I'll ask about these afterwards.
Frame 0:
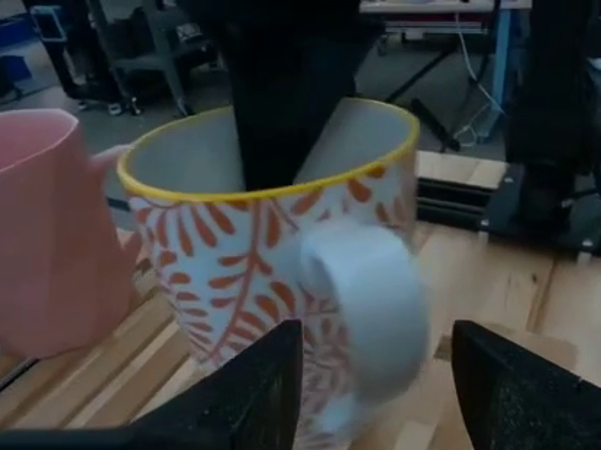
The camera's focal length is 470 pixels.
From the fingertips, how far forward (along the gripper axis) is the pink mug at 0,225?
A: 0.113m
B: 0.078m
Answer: B: 0.078m
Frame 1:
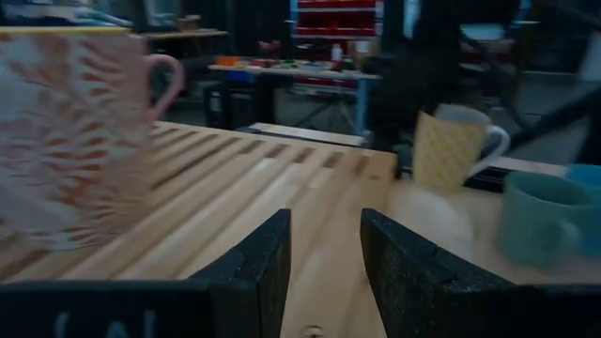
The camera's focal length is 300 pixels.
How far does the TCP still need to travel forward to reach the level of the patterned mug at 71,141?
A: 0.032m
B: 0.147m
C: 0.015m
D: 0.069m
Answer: A: 0.032m
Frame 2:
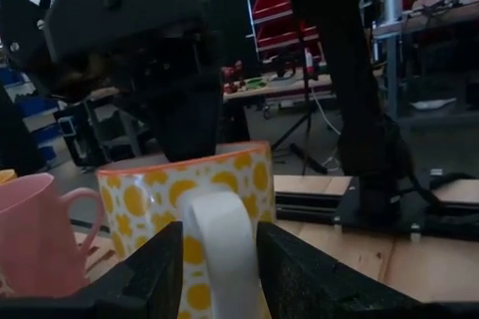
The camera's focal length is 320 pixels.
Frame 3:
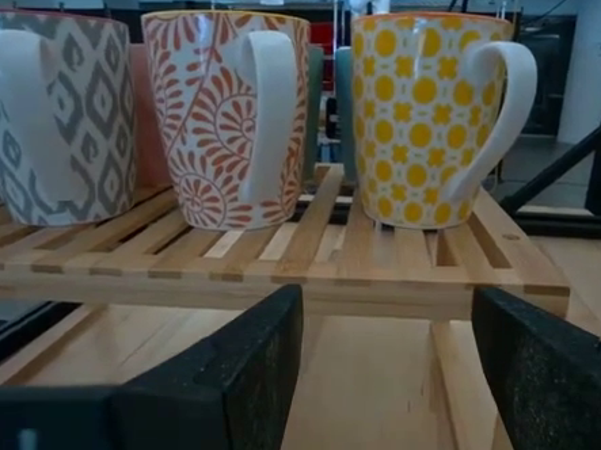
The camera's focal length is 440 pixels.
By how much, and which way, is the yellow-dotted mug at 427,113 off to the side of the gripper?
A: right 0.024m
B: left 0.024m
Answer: A: right 0.024m
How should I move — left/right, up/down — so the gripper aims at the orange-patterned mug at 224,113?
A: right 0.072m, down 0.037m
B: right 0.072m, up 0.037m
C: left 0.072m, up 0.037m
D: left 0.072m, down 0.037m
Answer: C: left 0.072m, up 0.037m
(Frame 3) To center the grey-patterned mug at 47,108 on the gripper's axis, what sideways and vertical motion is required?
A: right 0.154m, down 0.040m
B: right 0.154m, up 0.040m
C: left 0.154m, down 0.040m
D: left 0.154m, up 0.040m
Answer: D: left 0.154m, up 0.040m
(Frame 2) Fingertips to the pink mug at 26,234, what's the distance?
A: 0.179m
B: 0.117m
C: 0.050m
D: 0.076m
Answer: A: 0.179m
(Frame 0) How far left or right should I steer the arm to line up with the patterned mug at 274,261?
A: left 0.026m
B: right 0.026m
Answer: A: left 0.026m
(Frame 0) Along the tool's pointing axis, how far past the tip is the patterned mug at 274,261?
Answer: 0.005m
